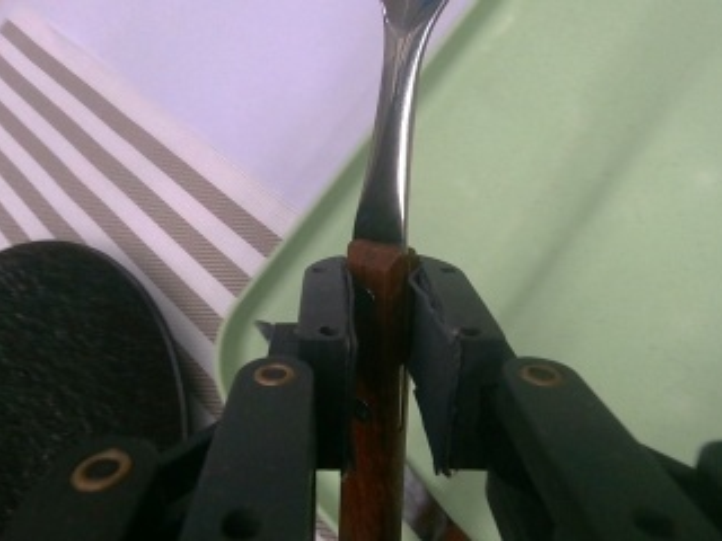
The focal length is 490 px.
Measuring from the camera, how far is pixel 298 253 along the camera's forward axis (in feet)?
0.686

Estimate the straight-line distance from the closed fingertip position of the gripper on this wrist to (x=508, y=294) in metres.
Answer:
0.088

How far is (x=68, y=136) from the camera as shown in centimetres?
28.2

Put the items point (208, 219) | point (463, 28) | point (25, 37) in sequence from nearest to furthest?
point (463, 28)
point (208, 219)
point (25, 37)

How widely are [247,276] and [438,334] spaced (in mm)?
154

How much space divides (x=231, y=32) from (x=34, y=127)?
14.2cm

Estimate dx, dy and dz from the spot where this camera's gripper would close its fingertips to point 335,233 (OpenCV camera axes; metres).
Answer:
(-0.014, -0.023, 0.096)

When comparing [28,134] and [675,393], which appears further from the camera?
[28,134]

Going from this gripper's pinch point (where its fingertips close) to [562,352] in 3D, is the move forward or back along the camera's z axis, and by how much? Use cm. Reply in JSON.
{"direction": "forward", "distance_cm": 6.1}

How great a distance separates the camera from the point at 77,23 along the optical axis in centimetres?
30.8

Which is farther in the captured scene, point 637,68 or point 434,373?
point 637,68

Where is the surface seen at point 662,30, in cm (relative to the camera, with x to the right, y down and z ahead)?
(11.5, -9.2, 19.4)

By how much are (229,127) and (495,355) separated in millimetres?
211

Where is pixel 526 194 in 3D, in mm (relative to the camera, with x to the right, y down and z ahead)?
(63, -29, 193)

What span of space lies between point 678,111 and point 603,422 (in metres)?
0.168

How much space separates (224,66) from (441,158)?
0.136 m

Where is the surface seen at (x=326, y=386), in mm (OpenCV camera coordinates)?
(-6, 18, 76)

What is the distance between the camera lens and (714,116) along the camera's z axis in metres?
0.181

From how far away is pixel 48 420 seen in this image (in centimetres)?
22.5

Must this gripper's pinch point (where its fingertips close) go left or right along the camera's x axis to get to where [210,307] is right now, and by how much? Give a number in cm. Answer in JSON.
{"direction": "left", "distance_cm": 7.2}

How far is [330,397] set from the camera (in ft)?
0.251

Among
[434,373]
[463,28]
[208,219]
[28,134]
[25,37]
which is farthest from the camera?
[25,37]

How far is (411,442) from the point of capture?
0.181 m

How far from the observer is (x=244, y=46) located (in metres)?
0.260

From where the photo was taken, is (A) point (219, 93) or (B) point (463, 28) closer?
(B) point (463, 28)

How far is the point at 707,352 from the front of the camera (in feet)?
0.537

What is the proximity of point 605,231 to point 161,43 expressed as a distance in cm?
25.7
